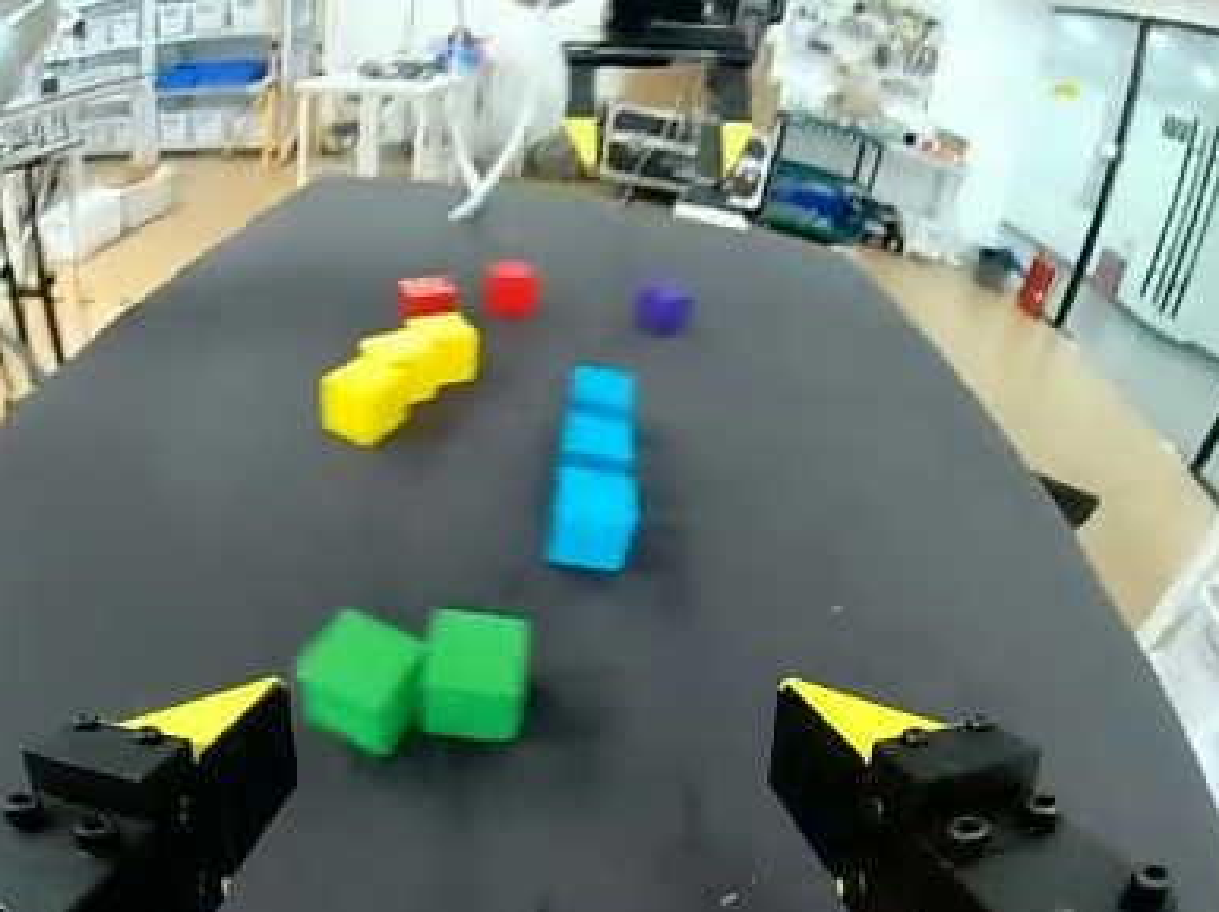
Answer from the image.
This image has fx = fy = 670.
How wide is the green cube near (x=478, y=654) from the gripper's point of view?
1.2 inches
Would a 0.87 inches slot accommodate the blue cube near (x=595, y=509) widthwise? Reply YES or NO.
NO
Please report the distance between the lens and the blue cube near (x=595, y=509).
10.5 inches
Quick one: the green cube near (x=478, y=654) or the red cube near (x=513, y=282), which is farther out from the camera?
the red cube
